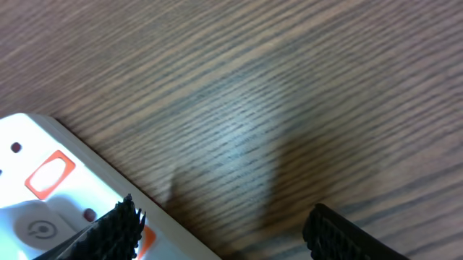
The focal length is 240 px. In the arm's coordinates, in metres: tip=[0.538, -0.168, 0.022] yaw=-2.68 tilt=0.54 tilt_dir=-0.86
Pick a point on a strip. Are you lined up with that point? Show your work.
Strip: pixel (36, 209)
Where the gripper would land: (237, 199)
Offset right in the image ≈ -0.078 m
Offset up in the image ≈ 0.001 m
Image right, in the arm's axes = (cos(yaw), sin(yaw)) = (cos(-2.68), sin(-2.68)) = (-0.895, -0.445)
Image up, in the arm's axes = (-sin(yaw), cos(yaw)) = (0.445, -0.895)
Move = offset right × image right + offset up × image up = -0.078 × (-0.895, -0.445) + 0.001 × (0.445, -0.895) = (0.070, 0.034) m
Target = tip + move = (0.538, -0.168) + (0.070, 0.034) = (0.608, -0.134) m
Distance to move = √(0.070² + 0.034²) = 0.078 m
Lined up (within 0.02 m)? 0.078 ≥ 0.02, so no
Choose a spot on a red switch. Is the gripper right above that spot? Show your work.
Red switch: pixel (50, 174)
Where the gripper would land: (237, 199)
Offset right in the image ≈ -0.091 m
Offset up in the image ≈ 0.013 m
Image right, in the arm's axes = (cos(yaw), sin(yaw)) = (cos(-2.68), sin(-2.68)) = (-0.895, -0.445)
Image up, in the arm's axes = (-sin(yaw), cos(yaw)) = (0.445, -0.895)
Move = offset right × image right + offset up × image up = -0.091 × (-0.895, -0.445) + 0.013 × (0.445, -0.895) = (0.087, 0.029) m
Target = tip + move = (0.538, -0.168) + (0.087, 0.029) = (0.625, -0.139) m
Distance to move = √(0.087² + 0.029²) = 0.092 m
Lined up (within 0.02 m)? 0.092 ≥ 0.02, so no
